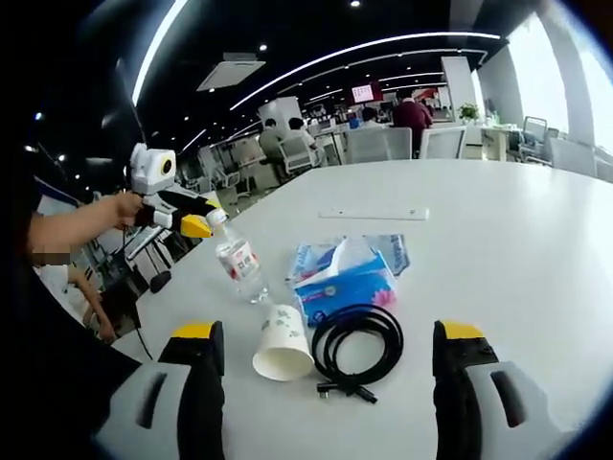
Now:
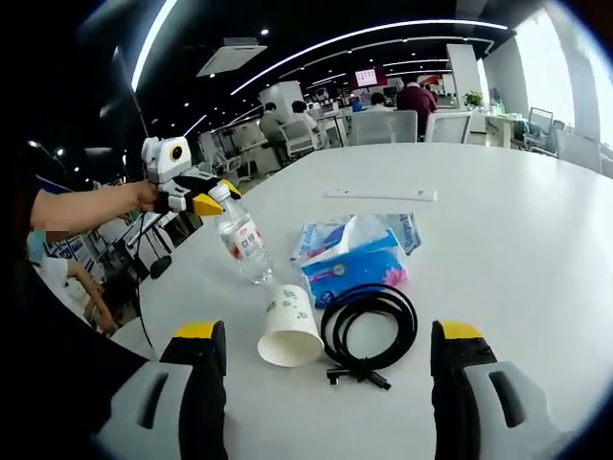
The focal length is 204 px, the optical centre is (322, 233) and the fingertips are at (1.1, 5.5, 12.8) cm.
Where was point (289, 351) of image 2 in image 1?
[282, 366]
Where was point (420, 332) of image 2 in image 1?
[405, 349]
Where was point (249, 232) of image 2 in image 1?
[245, 254]
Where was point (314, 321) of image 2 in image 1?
[305, 339]
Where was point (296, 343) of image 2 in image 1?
[289, 359]
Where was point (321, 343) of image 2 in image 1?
[311, 360]
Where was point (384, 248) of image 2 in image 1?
[373, 271]
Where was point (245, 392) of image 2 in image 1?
[241, 402]
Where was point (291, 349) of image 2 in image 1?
[284, 364]
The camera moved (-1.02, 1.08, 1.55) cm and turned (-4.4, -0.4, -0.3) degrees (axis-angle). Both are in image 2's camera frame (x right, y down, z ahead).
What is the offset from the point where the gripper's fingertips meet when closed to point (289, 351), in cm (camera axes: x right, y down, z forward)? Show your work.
In image 1: (282, 366)
Lens distortion: too large to triangulate
Depth ≈ 19.6 cm
Right of the camera ≈ -3.6 cm
Down from the camera ≈ 13.0 cm
From the fingertips = (right, down, depth) − fingertips = (-3.6, 13.0, 19.6) − (1.1, 5.5, 12.8) = (-4.7, 7.5, 6.8) cm
Between the fingers? no
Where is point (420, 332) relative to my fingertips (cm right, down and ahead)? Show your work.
In image 1: (405, 349)
Lens distortion: large, but it has little effect on this depth
Corrected for the turn = (405, 349) rotated by (4.4, 0.4, 0.3) degrees = (403, 330)
Shift in x = 403 − 420 = -17 px
Pixels from centre = 403 − 322 = 81 px
Depth = (focal length × move right − pixels from centre × move ahead) ÷ shift = (204 × (-1.02) − 81 × 1.55) ÷ (-17) = (-208.08 − 125.55) ÷ (-17) = -333.63 ÷ (-17) = 19.6 cm
Right of the camera ≈ 11.3 cm
Down from the camera ≈ 11.4 cm
From the fingertips = (right, down, depth) − fingertips = (11.3, 11.4, 19.6) − (1.1, 5.5, 12.8) = (10.2, 5.9, 6.8) cm
Between the fingers? no
